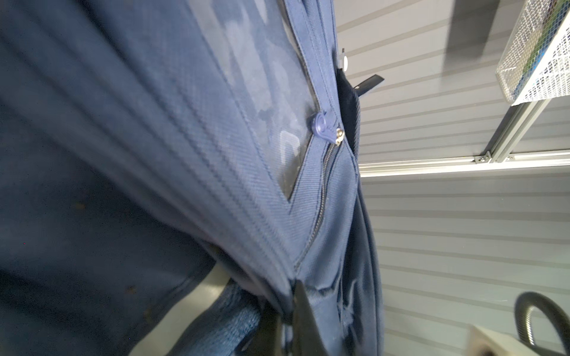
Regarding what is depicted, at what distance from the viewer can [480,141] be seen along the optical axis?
1.951 ft

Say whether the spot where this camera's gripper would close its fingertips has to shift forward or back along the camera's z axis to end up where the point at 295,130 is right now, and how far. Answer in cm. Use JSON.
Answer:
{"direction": "forward", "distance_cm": 3.0}

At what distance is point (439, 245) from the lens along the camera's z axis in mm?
626

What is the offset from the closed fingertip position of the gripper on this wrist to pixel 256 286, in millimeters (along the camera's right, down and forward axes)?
(-11, -10, -14)

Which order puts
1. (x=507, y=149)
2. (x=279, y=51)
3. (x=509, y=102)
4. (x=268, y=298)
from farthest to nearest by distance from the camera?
1. (x=507, y=149)
2. (x=509, y=102)
3. (x=279, y=51)
4. (x=268, y=298)

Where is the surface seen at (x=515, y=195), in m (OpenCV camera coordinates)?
(0.681, 0.048, 0.588)

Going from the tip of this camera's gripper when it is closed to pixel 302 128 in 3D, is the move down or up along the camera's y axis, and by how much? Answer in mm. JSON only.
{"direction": "up", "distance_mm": 81}

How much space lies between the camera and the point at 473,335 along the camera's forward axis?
0.387 feet

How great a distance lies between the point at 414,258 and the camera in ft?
2.107

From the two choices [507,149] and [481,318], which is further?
[507,149]

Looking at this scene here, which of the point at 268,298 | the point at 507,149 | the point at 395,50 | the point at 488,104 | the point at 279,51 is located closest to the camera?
the point at 268,298

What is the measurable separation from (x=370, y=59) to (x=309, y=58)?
0.403 metres

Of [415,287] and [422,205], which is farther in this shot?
[422,205]

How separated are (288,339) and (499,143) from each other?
793mm

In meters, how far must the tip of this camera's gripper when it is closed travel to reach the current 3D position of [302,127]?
0.090

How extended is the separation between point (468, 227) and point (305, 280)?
2.427 ft

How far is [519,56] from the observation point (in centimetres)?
32.3

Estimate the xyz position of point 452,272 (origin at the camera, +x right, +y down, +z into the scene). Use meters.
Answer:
(0.491, 0.260, 0.585)

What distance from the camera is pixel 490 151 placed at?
61.3 cm

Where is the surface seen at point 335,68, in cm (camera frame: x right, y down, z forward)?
(4.7, -9.5, 18.6)

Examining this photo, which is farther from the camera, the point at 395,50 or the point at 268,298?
the point at 395,50

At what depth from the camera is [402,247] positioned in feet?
2.198

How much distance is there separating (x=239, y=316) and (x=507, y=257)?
794 mm

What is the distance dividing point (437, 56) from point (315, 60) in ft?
1.430

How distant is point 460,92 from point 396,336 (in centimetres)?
64.3

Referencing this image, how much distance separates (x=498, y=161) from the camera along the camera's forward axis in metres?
0.615

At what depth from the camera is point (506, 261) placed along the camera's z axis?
1.778 ft
